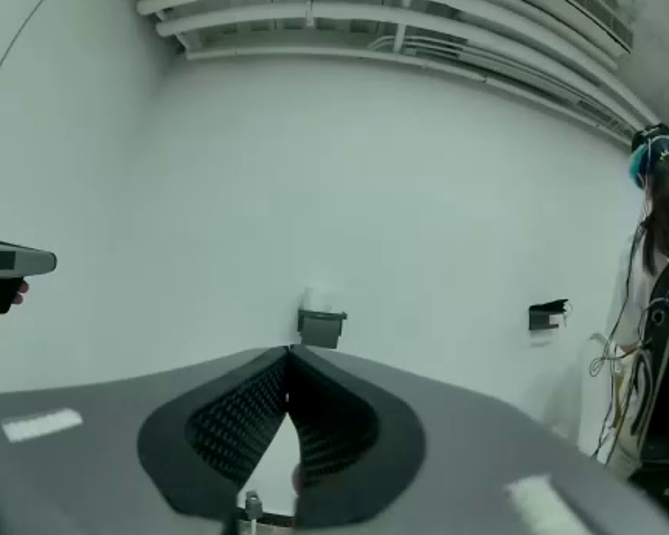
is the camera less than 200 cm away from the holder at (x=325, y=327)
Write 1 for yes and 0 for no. 1
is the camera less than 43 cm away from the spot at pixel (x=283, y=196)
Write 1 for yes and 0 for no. 0
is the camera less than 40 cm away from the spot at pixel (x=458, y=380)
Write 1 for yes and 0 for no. 0
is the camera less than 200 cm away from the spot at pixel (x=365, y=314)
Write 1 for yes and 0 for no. 1
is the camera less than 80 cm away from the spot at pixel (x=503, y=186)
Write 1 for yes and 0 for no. 0
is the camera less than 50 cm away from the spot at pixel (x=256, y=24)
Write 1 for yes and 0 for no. 0
